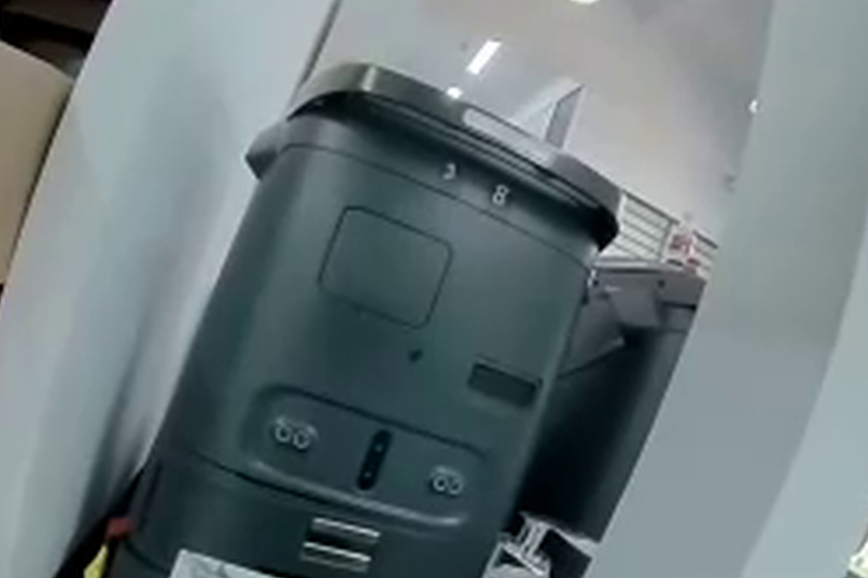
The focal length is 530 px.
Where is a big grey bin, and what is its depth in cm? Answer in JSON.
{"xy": [393, 369], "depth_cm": 70.2}
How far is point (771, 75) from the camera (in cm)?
62.1
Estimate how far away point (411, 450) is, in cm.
72.3
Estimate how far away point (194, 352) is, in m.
0.748
